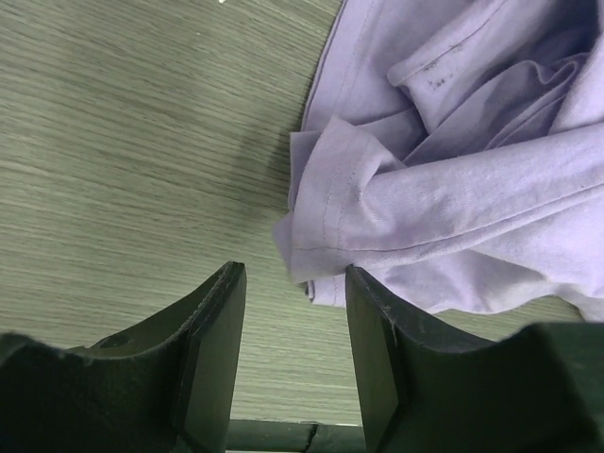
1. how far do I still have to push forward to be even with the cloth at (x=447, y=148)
around 0.071m
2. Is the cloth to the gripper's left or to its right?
right
